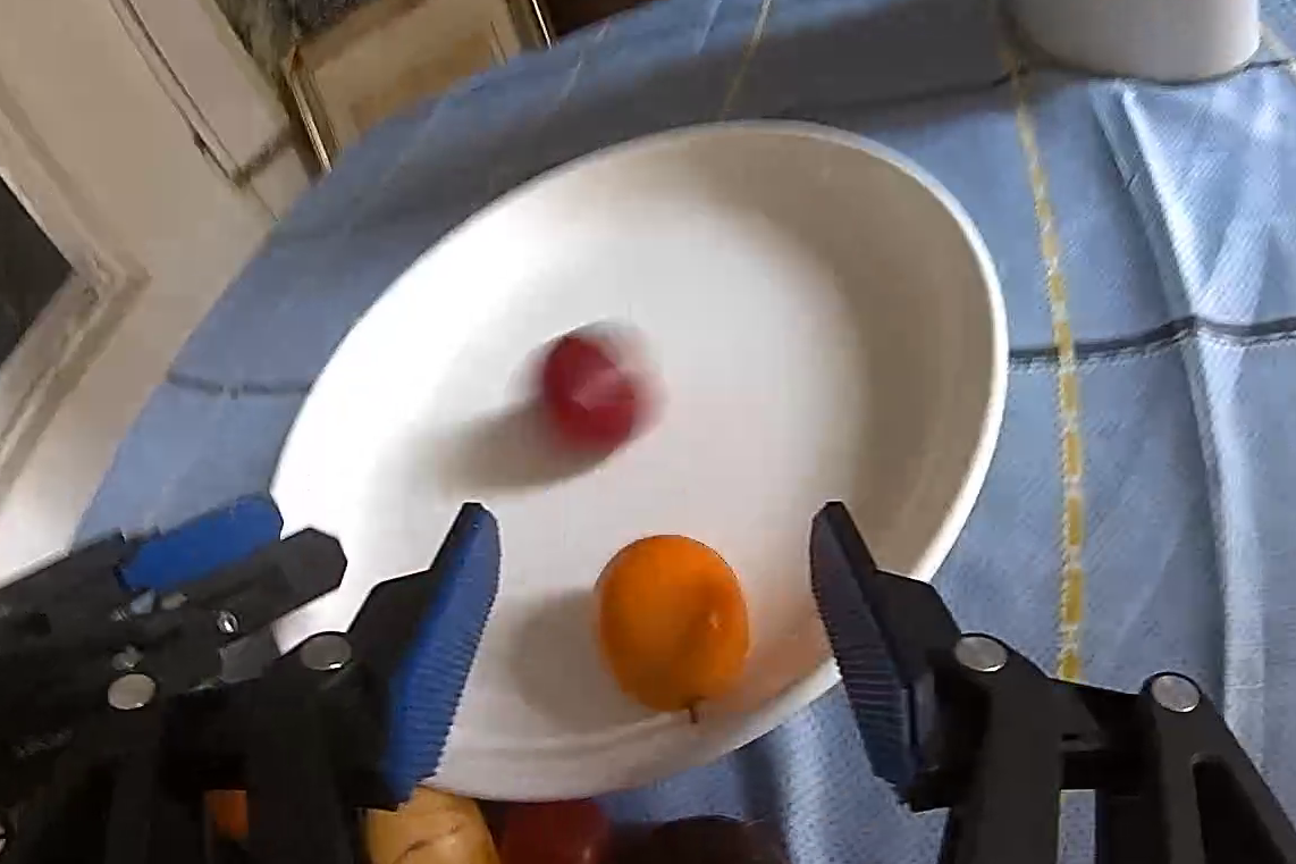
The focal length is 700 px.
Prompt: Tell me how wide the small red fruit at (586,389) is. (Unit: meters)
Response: 0.029 metres

